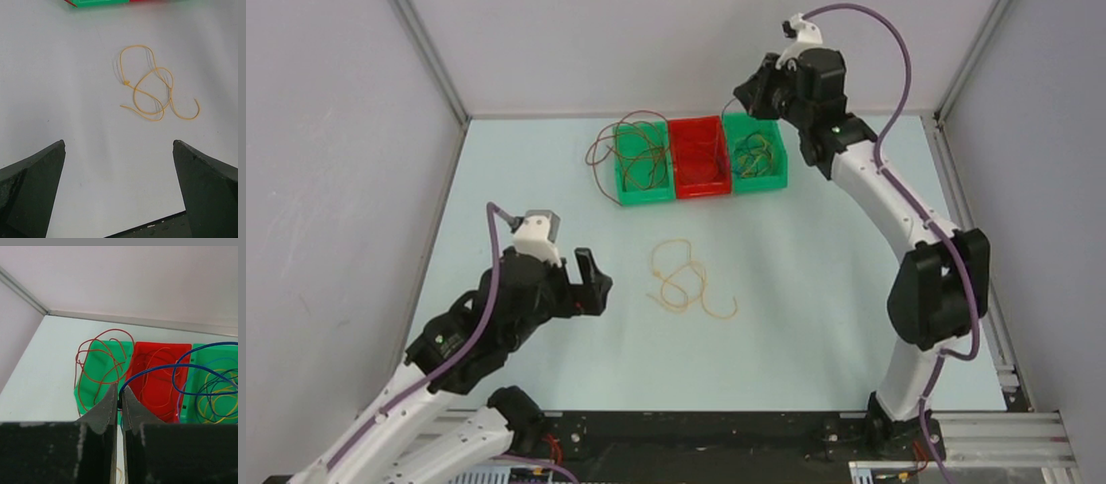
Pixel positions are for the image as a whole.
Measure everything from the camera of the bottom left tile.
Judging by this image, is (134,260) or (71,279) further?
(71,279)

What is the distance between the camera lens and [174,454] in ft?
0.101

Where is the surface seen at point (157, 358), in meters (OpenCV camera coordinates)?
(0.087, -0.015, 0.436)

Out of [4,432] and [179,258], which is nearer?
[4,432]

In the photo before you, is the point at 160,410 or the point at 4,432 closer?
the point at 4,432

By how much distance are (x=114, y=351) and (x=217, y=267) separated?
264 mm

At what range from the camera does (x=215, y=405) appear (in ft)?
1.225

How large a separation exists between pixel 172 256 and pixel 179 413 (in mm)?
270

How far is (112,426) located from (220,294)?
1.276ft

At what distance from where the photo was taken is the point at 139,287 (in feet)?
1.459

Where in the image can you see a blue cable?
[228, 344]

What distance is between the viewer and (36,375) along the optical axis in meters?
0.651

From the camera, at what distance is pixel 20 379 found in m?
0.679

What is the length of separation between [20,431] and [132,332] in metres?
0.529

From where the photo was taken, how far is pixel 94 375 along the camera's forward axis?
0.494 metres

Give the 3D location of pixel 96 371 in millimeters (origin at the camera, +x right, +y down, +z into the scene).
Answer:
(-58, 16, 499)

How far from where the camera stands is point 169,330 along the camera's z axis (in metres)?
0.500

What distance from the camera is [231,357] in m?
0.344
